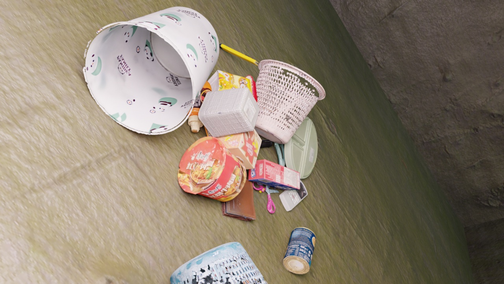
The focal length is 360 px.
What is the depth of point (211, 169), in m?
0.787
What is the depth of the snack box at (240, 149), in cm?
92.6
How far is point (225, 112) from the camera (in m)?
0.826
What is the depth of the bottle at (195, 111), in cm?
94.2
